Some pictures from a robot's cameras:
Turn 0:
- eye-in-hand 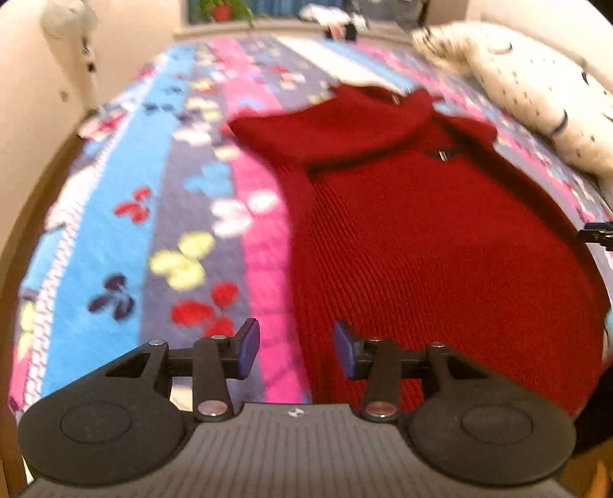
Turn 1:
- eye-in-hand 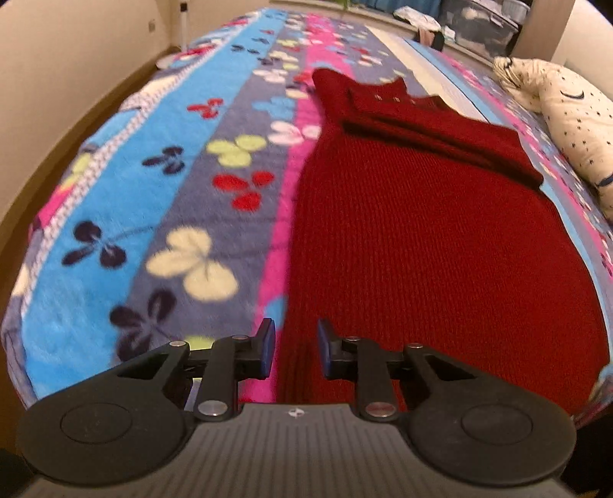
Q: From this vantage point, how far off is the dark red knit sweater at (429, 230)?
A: around 27.8 centimetres
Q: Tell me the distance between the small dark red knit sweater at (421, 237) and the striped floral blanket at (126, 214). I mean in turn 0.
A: around 34.0 centimetres
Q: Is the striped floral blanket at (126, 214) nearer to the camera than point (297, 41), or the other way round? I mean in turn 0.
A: the striped floral blanket at (126, 214)
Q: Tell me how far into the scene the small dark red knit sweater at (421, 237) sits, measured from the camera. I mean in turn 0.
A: around 28.5 centimetres
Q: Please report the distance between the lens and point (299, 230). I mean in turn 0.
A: around 27.3 centimetres
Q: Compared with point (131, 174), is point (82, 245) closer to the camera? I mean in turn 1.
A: yep
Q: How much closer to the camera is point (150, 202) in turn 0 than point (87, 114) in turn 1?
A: 70.0 centimetres
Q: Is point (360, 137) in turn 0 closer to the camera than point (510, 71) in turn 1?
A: yep
